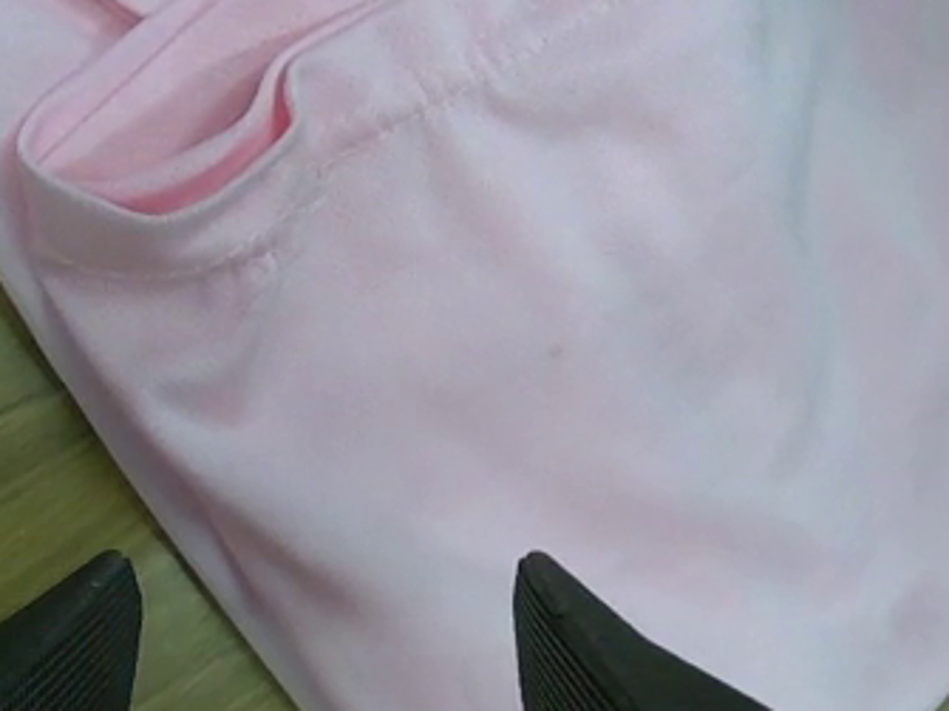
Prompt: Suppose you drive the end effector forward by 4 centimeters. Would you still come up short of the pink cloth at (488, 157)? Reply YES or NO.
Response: YES

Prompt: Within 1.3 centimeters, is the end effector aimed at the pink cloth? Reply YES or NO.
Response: NO

